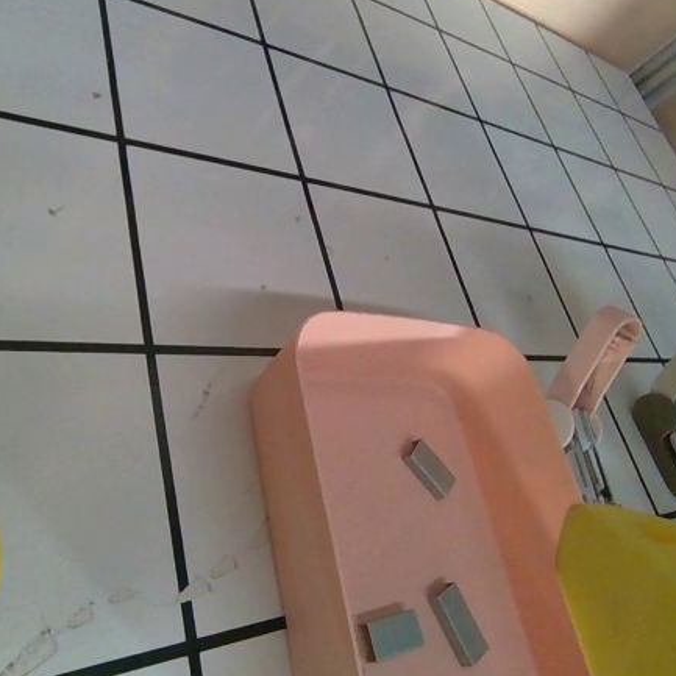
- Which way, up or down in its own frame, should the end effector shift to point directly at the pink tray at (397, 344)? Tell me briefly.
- You'd move down.
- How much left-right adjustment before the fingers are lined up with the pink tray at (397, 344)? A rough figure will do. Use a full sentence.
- The sideways correction needed to align the end effector with the pink tray at (397, 344) is 5cm right.
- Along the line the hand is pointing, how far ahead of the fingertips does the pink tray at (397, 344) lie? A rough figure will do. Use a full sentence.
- Projected onto the approach axis, the distance from the fingertips to the pink tray at (397, 344) comes to 16cm.
